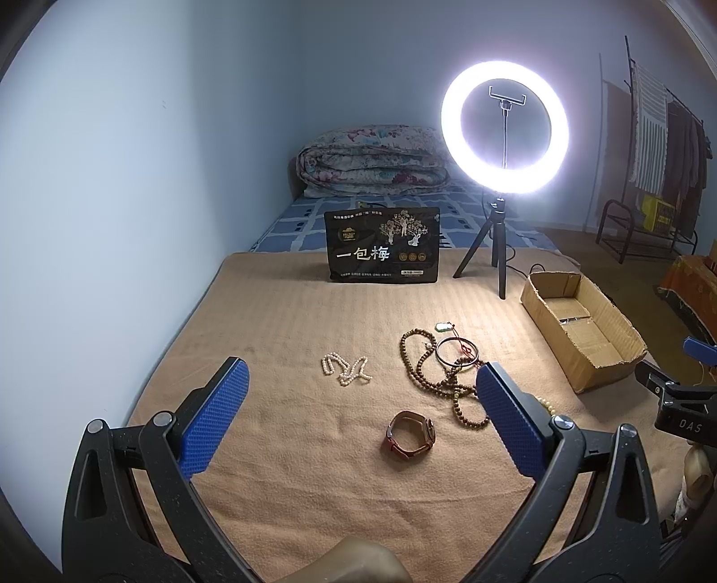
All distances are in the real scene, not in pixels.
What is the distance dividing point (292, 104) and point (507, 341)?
4.395ft

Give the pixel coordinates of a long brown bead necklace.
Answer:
(424,382)

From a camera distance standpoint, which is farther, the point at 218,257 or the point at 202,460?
the point at 218,257

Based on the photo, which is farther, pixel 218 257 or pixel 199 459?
pixel 218 257

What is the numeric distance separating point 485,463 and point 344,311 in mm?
356

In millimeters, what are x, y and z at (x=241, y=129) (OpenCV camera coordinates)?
(-360, -469, 699)

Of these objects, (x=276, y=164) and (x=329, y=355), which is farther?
(x=276, y=164)

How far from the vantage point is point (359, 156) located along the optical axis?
45.49 inches

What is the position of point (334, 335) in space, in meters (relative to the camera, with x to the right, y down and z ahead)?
(-0.041, 0.089, 0.461)

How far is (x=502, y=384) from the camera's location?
0.086 m

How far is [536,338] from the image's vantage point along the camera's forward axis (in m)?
0.415

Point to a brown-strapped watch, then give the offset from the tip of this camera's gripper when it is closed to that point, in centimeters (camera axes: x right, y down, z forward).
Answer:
(410, 434), offset (6.4, 15.2, 16.9)

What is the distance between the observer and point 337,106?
136.1 centimetres

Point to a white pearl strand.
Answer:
[345, 369]

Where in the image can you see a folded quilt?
(372, 162)

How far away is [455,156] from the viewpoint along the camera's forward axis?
446mm

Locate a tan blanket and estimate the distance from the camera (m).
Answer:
[291, 323], 0.488 m

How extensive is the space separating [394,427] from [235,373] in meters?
0.276

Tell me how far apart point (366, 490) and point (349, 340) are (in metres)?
0.249

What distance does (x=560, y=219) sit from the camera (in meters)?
1.728

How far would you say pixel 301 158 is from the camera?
1132 mm

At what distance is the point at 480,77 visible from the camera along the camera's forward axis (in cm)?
35.0

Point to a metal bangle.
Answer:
(457, 353)
